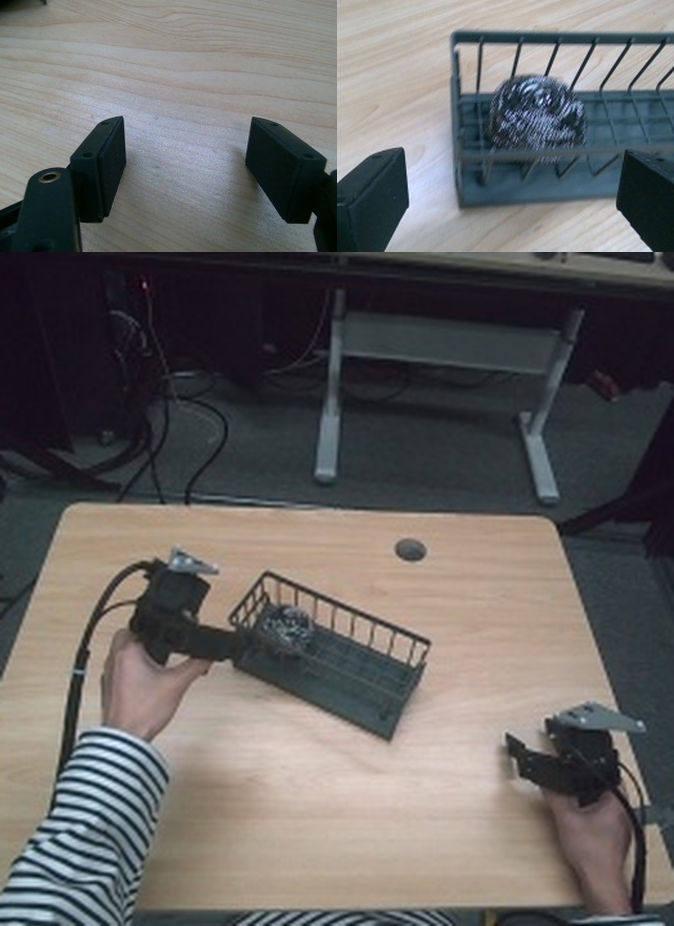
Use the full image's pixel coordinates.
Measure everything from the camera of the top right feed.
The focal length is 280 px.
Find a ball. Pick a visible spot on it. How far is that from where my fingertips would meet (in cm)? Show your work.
Where the fingertips would meet: at (509, 166), depth ≈ 11.4 cm
Ball: at (538, 115), depth ≈ 18.1 cm
Forward = object depth - fingertip depth = 18.1 - 11.4 = 6.7 cm
Right of the fingertips ≈ 2.4 cm
Down from the fingertips ≈ -2.9 cm
Total distance = √(forward² + right² + down²) = √(6.7² + 2.4² + (-2.9)²) = 7.7 cm
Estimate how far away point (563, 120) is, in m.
0.181
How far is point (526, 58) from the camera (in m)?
0.318
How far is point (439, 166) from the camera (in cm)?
25.1
